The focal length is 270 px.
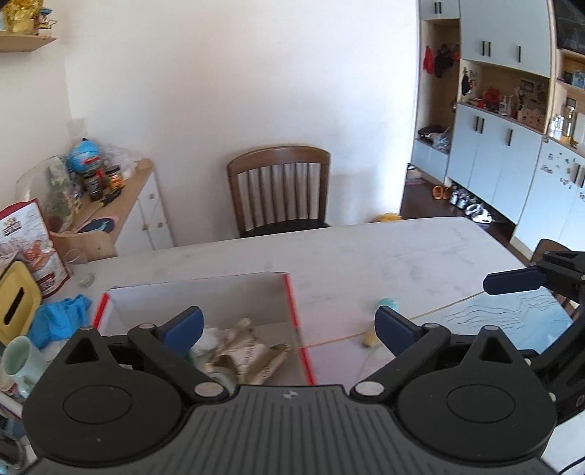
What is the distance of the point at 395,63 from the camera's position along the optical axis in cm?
103.9

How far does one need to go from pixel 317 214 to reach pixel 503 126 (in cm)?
184.6

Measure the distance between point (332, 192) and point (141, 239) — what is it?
0.943 metres

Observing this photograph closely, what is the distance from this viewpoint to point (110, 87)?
811 millimetres

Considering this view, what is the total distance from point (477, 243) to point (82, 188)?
139.4 centimetres

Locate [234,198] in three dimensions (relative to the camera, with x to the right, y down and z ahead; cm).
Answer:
(-23.1, -18.9, 113.5)

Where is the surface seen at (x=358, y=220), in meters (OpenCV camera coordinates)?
(0.391, -0.134, 1.529)

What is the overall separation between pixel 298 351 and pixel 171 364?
253mm

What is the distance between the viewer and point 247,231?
4.138 feet

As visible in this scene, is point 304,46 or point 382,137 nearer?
point 304,46

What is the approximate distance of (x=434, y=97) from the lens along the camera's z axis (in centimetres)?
252.6

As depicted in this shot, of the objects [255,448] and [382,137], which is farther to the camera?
[382,137]

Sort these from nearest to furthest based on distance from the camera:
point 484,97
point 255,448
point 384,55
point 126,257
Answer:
point 255,448
point 126,257
point 384,55
point 484,97

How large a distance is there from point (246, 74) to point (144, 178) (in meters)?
0.585

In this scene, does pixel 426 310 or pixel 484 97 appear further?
pixel 484 97

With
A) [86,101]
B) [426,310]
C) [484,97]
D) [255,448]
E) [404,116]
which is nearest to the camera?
[255,448]

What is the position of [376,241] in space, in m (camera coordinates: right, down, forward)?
(0.199, -0.006, 0.612)

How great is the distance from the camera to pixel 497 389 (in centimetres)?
4.8

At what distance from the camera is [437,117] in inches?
104.82

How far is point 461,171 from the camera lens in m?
2.237

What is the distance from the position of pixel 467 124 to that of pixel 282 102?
1.971 meters

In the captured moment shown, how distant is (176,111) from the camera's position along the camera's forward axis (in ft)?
3.177

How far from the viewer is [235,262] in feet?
1.846
